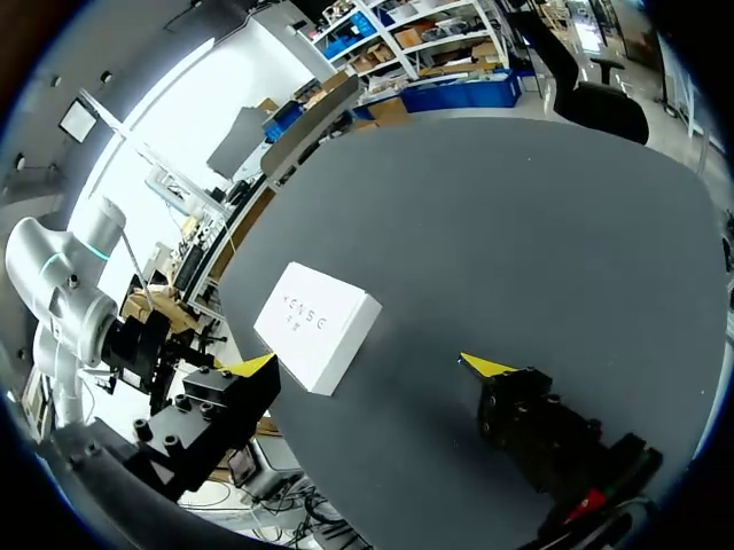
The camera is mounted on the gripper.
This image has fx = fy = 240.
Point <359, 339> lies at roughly 11.6 in from the camera.
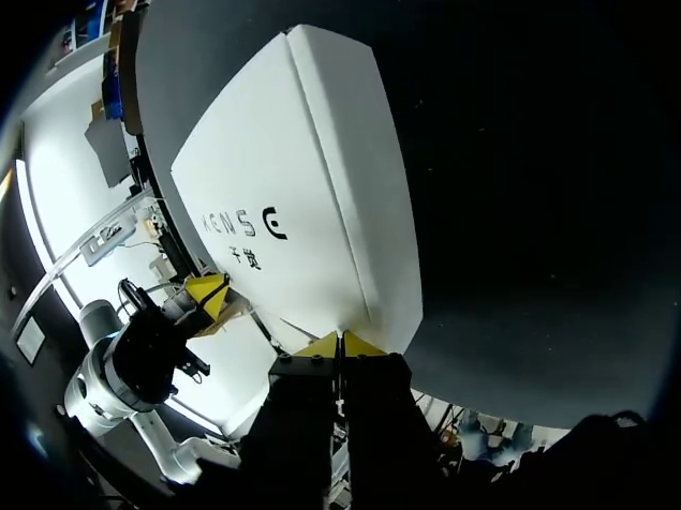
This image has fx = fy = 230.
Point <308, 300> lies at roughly 4.4 in from the camera.
